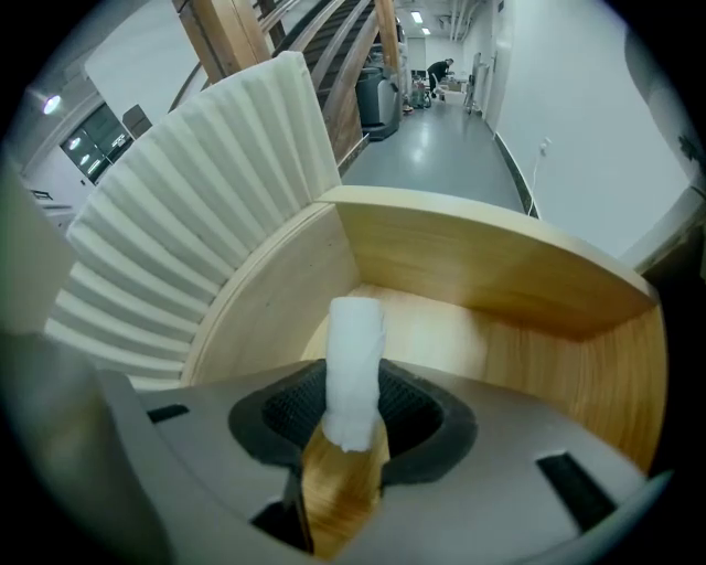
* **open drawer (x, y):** column 485, row 272
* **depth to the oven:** can't see any oven
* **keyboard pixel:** not in view
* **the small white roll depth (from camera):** 8.9 centimetres
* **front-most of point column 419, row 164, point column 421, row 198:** point column 421, row 198
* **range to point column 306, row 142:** 6.7 centimetres
